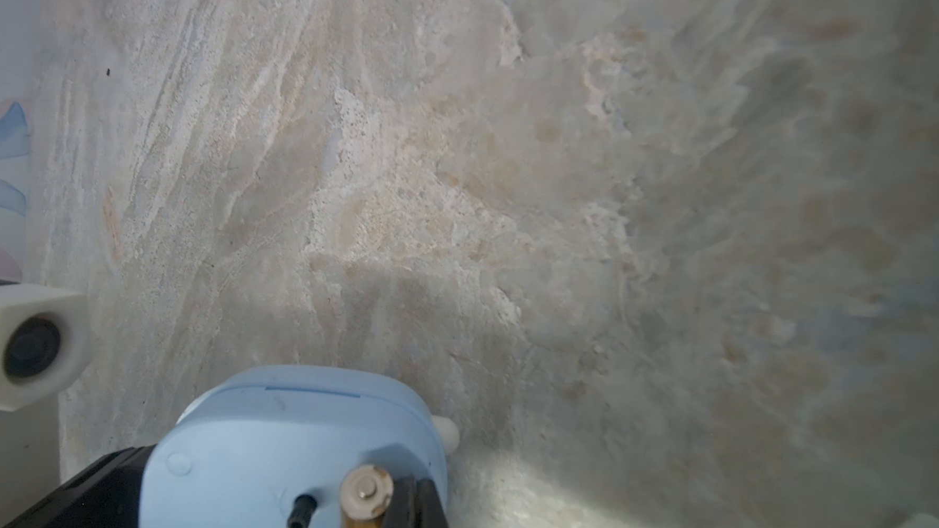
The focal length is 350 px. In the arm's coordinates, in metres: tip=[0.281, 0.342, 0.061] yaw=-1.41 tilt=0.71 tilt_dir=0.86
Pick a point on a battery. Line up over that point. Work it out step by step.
Battery: pixel (365, 491)
Going straight down, the gripper lands at: (482, 447)
Error right in the picture ≈ -0.008 m
Error up in the picture ≈ 0.006 m (measured parallel to the ground, though from here the point appears below the landing spot)
Picture right, in the arm's axes = (cos(yaw), sin(yaw)) = (cos(-1.41), sin(-1.41)) = (0.160, -0.987)
Picture up, in the arm's axes = (-sin(yaw), cos(yaw)) = (0.987, 0.160)
Move = error right × picture right + error up × picture up = -0.008 × (0.160, -0.987) + 0.006 × (0.987, 0.160) = (0.005, 0.009) m
Target = tip + move = (0.281, 0.342) + (0.005, 0.009) = (0.286, 0.351) m
Distance to move = √(0.005² + 0.009²) = 0.010 m
Already lined up (within 0.02 m)? 0.010 < 0.02, so yes
